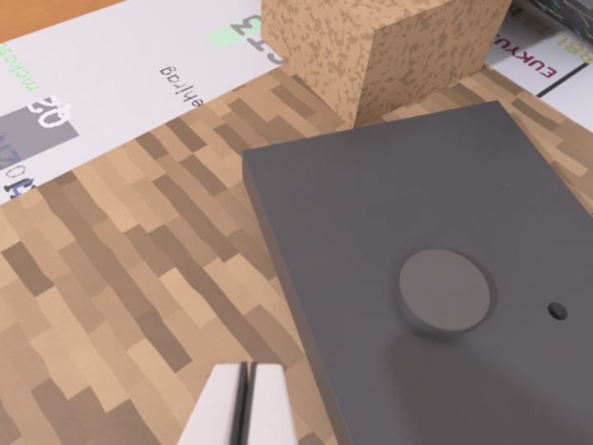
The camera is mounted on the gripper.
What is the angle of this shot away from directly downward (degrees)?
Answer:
roughly 35°
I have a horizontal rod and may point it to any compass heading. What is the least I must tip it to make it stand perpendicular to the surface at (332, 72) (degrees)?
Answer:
roughly 0°
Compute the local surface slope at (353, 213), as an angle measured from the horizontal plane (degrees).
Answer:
roughly 0°
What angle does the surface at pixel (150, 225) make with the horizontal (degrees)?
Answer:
roughly 0°
